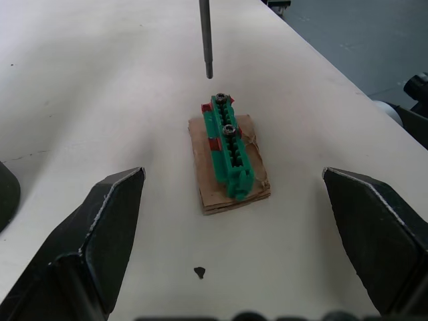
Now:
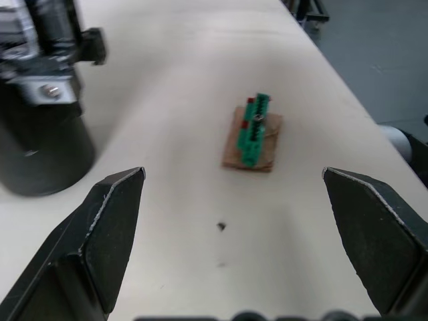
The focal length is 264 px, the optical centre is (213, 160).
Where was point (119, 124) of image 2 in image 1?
[52, 151]
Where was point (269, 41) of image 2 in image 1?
[231, 24]
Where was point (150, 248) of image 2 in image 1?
out of view
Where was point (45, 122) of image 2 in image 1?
out of view
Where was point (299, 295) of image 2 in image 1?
out of view
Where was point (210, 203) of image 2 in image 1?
[180, 243]
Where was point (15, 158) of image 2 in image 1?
out of view
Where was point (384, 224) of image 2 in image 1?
on the gripper
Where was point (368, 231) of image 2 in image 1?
on the gripper
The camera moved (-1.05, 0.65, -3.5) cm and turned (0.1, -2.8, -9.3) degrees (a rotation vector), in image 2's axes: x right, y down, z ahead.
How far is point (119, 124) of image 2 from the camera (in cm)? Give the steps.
Match in image 1: (52, 151)
Lens distortion: small
Corrected for the turn = (52, 151) rotated by (-0.1, 2.8, 9.3) degrees = (73, 128)
Disparity in x = 73 - 119 = -46 px
Pixels from centre = 73 - 213 = -140 px
Depth = (focal length * move right - pixels from centre * move ahead) / disparity = (264 * (-1.05) - (-140) * (-3.5)) / (-46) = (-277.2 - 490) / (-46) = -767.2 / (-46) = 16.7 cm
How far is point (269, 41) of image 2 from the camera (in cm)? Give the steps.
Match in image 1: (231, 24)
Lens distortion: small
Corrected for the turn = (231, 24) rotated by (-0.1, 2.8, 9.3) degrees = (266, 29)
Disparity in y = 29 - 41 = -12 px
Pixels from centre = 29 - 160 = -131 px
Depth = (focal length * move down - pixels from centre * move ahead) / disparity = (264 * 0.65 - (-131) * (-3.5)) / (-12) = (171.6 - 458.5) / (-12) = -286.9 / (-12) = 23.9 cm
